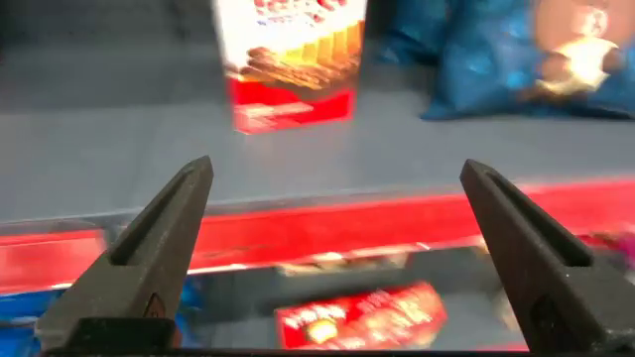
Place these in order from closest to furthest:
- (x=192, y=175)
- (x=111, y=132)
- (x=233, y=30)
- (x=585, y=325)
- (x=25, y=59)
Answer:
(x=585, y=325) < (x=192, y=175) < (x=233, y=30) < (x=111, y=132) < (x=25, y=59)

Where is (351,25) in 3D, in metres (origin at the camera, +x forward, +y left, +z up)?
(0.281, -0.030, 0.132)

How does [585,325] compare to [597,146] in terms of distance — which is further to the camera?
[597,146]

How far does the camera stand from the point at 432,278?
0.65m

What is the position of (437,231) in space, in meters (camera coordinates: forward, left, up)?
(0.267, -0.099, -0.045)

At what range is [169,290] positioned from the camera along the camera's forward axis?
83 mm

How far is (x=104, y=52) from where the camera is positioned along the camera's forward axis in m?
0.39

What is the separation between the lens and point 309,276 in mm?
646

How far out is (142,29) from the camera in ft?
1.39

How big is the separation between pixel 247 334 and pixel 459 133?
19.93 inches

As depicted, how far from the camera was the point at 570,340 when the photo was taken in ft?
0.22

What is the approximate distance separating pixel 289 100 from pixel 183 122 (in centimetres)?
10.7

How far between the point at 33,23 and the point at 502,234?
561 millimetres

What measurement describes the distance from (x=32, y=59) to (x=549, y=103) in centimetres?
56.8

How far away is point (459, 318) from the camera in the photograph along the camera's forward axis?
59.9cm

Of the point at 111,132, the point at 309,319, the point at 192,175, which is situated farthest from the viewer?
the point at 309,319

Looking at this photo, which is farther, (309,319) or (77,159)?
(309,319)

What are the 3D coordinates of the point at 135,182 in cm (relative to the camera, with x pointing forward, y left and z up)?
(26.3, 14.9, -0.5)

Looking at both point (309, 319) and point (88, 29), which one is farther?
point (309, 319)

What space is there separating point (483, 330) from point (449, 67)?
1.649 feet

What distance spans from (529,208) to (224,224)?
0.683 feet

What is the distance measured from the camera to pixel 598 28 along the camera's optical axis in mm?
277

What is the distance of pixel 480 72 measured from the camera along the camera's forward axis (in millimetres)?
299
